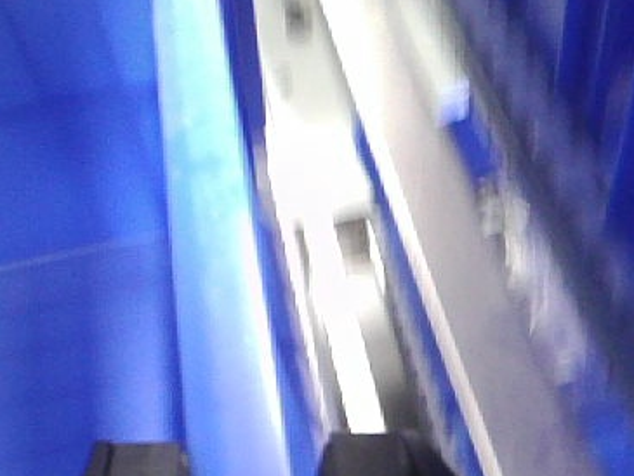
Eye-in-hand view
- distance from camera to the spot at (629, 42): 33.2 cm
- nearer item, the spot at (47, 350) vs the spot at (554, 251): the spot at (47, 350)
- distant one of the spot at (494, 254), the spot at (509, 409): the spot at (494, 254)
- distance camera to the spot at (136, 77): 29.8 cm
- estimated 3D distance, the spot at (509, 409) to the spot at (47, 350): 18.2 cm
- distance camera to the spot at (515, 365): 35.5 cm
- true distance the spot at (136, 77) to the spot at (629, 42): 18.2 cm
